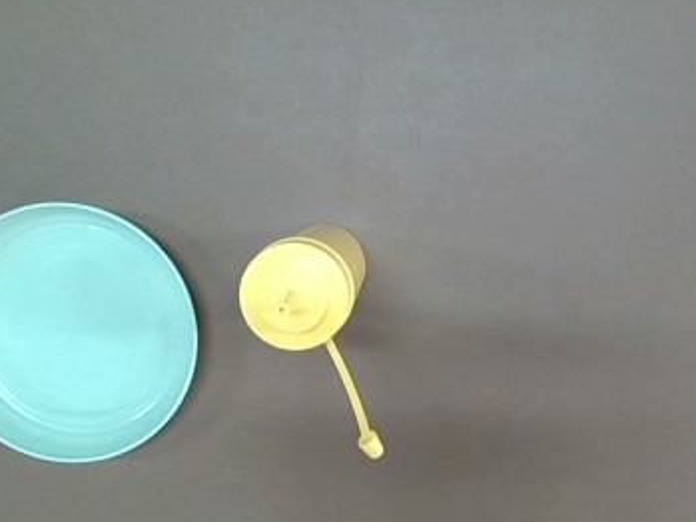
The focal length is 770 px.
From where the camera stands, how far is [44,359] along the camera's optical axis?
2.006 ft

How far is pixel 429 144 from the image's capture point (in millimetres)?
583

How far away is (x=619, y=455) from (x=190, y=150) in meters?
0.41

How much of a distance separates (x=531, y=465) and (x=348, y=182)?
26.4cm

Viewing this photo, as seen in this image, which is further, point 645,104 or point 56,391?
point 56,391

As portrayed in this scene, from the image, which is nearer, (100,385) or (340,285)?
(340,285)

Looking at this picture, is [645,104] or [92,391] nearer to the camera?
[645,104]

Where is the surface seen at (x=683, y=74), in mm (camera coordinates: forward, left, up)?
(563, -250, 139)

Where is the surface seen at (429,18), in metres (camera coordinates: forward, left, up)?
(0.575, -0.061, 0.179)

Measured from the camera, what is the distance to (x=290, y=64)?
0.59 meters

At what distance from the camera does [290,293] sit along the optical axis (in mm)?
426

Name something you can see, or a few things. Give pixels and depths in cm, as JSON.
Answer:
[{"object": "yellow squeeze bottle", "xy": [302, 291], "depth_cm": 42.5}, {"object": "mint green plate", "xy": [64, 329], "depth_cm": 60.9}]

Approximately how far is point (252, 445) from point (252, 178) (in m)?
0.21

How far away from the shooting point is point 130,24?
59.4 centimetres

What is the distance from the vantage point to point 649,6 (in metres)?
0.56

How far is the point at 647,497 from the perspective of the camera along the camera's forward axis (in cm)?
59.0

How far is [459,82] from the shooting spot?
577mm

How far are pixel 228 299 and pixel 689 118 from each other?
37.6 cm
